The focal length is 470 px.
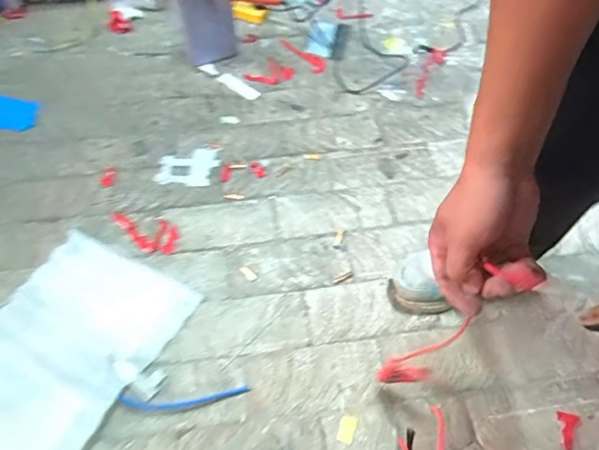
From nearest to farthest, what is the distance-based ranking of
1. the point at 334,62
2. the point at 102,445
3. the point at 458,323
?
the point at 102,445, the point at 458,323, the point at 334,62

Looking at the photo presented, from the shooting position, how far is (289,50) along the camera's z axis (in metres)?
1.291

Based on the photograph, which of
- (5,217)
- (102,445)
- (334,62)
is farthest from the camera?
(334,62)

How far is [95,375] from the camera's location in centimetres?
79.0

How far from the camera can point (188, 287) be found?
35.32 inches

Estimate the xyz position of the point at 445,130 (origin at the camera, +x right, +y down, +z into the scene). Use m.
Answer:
(0.348, -0.225, 1.125)

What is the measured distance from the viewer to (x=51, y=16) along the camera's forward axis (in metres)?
1.485

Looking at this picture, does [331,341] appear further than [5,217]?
No

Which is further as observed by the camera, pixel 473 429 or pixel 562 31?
pixel 473 429

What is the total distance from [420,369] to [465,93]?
72.1 cm

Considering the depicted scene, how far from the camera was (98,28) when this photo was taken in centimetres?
141.9

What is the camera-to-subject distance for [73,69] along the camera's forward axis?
1.306 meters

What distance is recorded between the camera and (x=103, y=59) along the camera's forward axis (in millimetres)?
1327

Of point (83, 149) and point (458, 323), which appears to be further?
point (83, 149)

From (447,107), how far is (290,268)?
57.9cm

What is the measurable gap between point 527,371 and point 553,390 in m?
0.047

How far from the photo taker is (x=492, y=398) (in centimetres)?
78.5

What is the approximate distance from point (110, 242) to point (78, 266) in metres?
0.077

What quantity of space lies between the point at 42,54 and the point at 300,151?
2.770ft

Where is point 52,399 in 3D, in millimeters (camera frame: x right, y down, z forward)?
(-399, 281, 762)

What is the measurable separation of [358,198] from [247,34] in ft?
2.058

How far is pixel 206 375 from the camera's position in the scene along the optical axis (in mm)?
810

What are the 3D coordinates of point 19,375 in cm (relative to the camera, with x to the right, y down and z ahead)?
(-46.5, 24.9, 78.3)
